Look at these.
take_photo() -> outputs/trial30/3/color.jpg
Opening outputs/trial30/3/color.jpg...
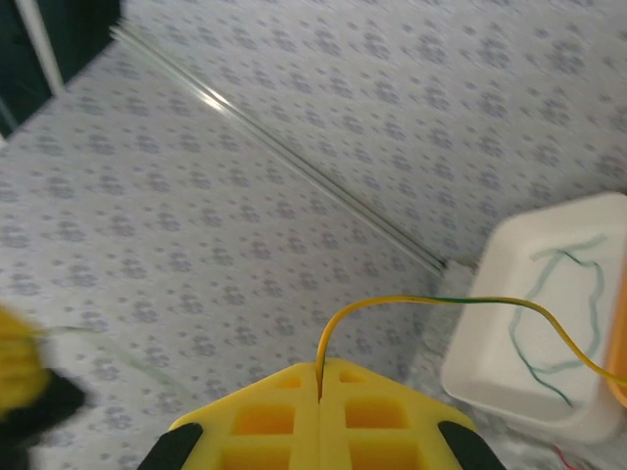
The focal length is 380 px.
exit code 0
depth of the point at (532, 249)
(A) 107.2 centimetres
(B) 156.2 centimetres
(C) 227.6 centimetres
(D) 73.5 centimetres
(D)
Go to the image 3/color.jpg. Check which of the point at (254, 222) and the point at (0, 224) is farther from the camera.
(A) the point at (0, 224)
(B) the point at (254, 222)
(B)
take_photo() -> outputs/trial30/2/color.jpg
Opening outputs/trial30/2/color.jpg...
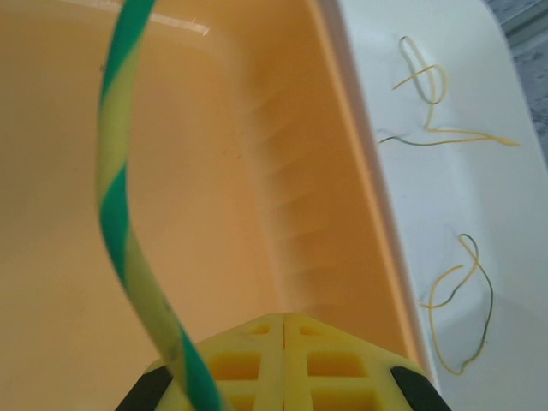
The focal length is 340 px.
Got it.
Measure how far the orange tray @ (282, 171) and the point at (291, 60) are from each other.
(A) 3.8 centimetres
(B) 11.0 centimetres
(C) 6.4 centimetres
(C)
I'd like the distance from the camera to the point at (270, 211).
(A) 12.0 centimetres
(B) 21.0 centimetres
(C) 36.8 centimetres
(B)
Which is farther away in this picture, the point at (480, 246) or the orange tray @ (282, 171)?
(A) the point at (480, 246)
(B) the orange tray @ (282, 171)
(A)
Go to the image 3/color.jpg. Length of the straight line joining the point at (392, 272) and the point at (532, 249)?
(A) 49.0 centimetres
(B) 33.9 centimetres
(B)
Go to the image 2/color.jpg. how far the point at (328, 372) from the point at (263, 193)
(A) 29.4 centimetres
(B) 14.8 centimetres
(B)
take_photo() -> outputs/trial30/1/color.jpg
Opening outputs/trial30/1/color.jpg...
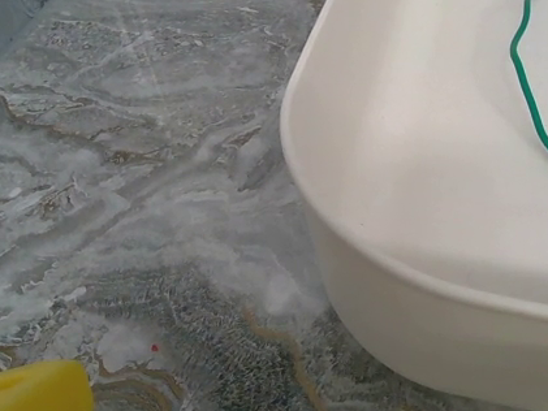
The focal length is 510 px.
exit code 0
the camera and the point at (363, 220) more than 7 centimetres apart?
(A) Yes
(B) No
(A)
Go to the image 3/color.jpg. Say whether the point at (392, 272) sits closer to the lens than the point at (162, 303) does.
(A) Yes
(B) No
(B)
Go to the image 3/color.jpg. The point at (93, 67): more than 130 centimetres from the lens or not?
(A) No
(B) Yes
(A)
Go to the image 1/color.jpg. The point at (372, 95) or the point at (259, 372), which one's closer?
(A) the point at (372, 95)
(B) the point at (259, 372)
(B)
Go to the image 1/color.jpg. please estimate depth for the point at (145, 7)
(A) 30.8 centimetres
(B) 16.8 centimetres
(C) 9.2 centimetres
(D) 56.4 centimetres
(A)
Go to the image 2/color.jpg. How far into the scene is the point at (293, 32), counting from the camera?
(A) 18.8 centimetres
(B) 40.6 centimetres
(A)
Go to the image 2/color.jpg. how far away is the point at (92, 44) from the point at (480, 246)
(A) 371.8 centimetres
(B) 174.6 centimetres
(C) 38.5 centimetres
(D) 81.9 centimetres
(C)
